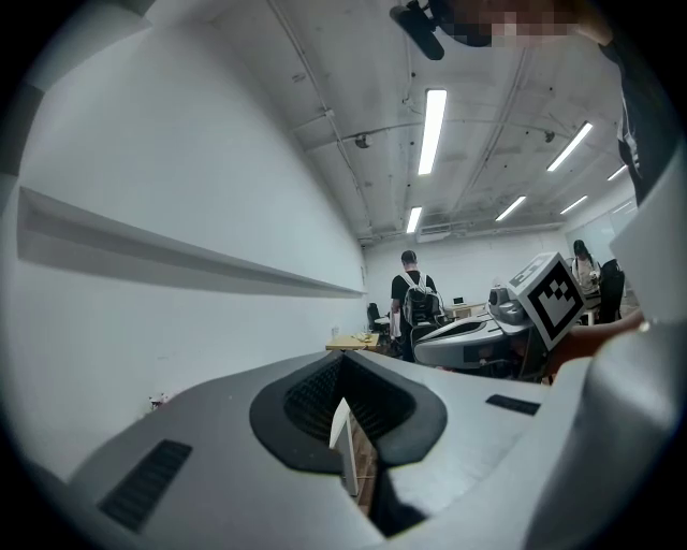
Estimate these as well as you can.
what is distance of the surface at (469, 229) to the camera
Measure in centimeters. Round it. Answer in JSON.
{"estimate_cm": 404}

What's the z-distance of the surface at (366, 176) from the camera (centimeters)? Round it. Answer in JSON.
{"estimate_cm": 250}

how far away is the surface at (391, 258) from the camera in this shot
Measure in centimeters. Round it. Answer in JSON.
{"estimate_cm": 478}

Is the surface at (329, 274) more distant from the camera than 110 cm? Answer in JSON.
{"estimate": true}

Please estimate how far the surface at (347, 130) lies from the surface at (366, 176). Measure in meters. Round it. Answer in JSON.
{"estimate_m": 0.97}

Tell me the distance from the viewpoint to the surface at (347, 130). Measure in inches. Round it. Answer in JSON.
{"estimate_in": 63}

